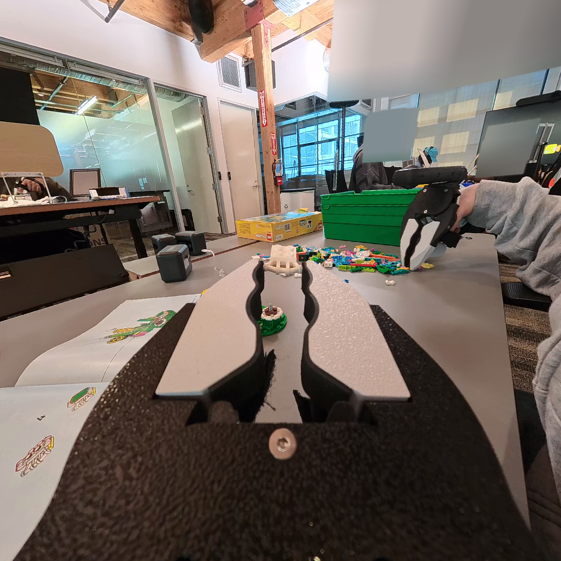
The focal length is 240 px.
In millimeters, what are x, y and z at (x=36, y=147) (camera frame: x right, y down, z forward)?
(-1227, -668, 1186)

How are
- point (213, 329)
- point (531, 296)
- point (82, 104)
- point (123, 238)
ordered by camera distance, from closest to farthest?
1. point (213, 329)
2. point (531, 296)
3. point (82, 104)
4. point (123, 238)

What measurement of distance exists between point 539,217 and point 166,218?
4.63 metres

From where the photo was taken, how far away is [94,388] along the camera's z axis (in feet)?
0.68

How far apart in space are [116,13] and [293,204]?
3531 millimetres

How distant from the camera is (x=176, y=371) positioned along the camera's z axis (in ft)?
0.22

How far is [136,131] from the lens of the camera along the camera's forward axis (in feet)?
11.28

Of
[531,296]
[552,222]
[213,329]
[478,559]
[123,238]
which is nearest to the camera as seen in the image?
[478,559]

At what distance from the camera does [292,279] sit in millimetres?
442

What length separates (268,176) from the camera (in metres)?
3.87

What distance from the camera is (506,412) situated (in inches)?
6.72

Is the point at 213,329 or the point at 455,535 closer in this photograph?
the point at 455,535

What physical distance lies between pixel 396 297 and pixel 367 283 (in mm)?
62

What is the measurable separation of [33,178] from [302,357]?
1895 millimetres

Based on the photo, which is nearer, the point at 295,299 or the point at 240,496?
the point at 240,496

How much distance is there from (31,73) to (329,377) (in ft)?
14.29

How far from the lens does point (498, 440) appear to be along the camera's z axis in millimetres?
153

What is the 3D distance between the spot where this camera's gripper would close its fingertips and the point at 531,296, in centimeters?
43.0

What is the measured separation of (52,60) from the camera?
8.671ft

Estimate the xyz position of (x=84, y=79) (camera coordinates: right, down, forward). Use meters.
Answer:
(-2.415, -2.472, 2.897)

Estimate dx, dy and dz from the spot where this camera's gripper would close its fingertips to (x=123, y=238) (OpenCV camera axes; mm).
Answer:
(-2495, -655, 3587)

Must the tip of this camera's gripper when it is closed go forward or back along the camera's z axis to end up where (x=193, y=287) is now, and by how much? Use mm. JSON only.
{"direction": "forward", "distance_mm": 293}

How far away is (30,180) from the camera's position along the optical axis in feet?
4.18

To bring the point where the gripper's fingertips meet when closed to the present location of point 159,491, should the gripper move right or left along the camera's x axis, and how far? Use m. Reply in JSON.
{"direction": "left", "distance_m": 0.023}

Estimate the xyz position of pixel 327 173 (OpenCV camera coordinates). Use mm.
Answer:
(459, -1041, 2301)

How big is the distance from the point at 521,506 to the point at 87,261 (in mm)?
701
